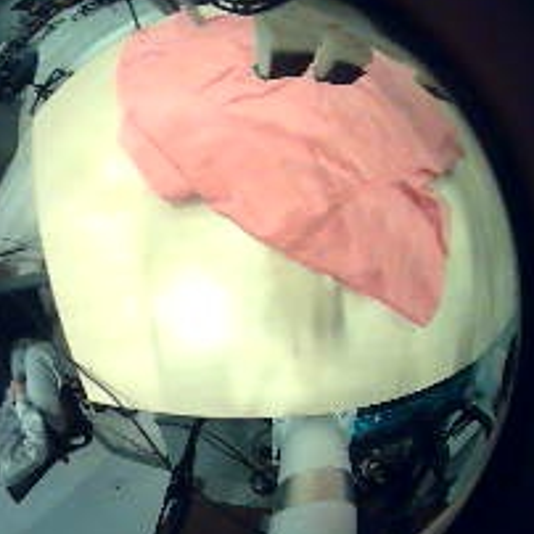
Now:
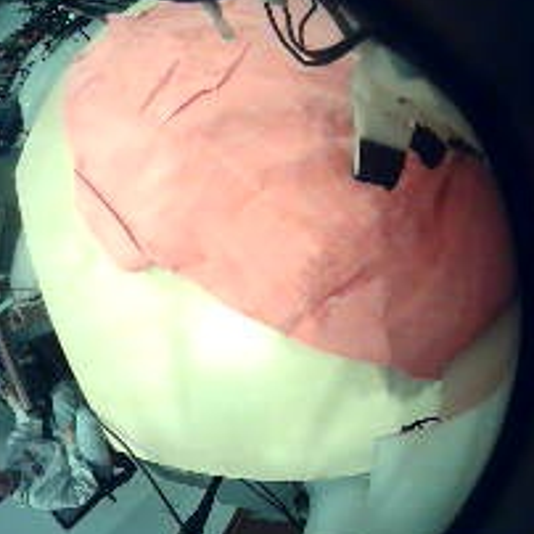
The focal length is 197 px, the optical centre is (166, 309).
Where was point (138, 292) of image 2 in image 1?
[163, 230]
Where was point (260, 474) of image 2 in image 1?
[241, 409]
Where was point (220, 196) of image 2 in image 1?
[253, 169]
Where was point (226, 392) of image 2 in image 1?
[225, 321]
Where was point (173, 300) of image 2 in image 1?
[195, 239]
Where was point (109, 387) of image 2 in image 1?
[102, 325]
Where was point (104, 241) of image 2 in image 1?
[148, 179]
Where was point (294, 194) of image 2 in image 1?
[302, 181]
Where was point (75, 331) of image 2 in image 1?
[75, 268]
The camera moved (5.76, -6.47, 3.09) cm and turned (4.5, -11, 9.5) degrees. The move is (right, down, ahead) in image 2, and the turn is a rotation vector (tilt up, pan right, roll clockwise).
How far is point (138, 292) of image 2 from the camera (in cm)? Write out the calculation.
Same point in image 1: (163, 230)
Lens distortion: small
Corrected for the turn = (163, 230) rotated by (-4.5, 11, -9.5) degrees = (189, 245)
Disparity in x = 189 - 138 = 51 px
Pixels from centre = 189 - 166 = 23 px
Depth = (focal length * move right - pixels from centre * move ahead) / disparity = (197 * 5.76 - 23 * 3.09) / 51 = (1134.72 - 71.07) / 51 = 1063.65 / 51 = 20.9 cm
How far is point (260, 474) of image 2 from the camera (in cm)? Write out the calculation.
Same point in image 1: (241, 409)
Lens distortion: too large to triangulate
Depth ~ 17.6 cm
